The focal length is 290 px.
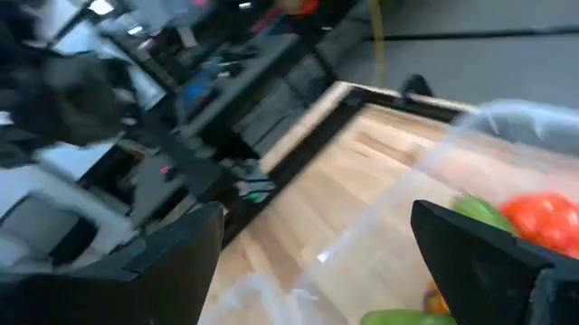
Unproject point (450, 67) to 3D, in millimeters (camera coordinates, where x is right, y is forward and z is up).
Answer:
(1057, 2008, 663)

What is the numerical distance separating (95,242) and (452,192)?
345.3 centimetres

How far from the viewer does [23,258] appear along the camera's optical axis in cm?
258.5

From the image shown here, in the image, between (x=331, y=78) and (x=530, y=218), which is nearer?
(x=530, y=218)

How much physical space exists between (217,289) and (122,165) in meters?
2.977

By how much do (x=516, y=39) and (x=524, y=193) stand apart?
78.32 inches

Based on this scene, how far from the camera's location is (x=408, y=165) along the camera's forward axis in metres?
0.468

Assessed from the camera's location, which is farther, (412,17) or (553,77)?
(412,17)

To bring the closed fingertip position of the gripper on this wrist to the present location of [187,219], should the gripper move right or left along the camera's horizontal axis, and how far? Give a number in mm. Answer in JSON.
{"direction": "left", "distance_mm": 42}

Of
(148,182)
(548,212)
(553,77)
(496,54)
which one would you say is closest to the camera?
(548,212)

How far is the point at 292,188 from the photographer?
2.040 feet

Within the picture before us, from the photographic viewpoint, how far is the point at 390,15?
125.71 inches

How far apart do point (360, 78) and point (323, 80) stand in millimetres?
360

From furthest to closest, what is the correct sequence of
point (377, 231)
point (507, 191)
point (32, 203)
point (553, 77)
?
point (32, 203) → point (553, 77) → point (377, 231) → point (507, 191)

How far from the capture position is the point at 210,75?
113.4cm

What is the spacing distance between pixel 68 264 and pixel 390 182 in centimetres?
340.3

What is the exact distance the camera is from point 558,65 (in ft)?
4.841

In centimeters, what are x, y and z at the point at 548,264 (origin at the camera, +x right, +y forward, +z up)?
(5.3, 6.2, -2.1)

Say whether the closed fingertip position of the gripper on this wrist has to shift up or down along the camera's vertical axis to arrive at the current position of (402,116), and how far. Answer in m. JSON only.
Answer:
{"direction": "up", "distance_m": 0.109}

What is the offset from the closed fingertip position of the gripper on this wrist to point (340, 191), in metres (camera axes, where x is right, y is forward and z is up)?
(0.069, 0.417, -0.031)

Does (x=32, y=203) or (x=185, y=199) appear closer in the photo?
(x=185, y=199)

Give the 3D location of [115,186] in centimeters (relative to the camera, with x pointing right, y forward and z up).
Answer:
(-188.7, 306.3, -23.6)

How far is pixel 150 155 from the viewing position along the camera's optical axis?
1.338 meters

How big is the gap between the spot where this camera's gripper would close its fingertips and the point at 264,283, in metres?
0.204

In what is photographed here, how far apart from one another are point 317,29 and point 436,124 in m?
2.031

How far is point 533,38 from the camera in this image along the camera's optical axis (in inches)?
67.20

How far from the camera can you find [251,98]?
902mm
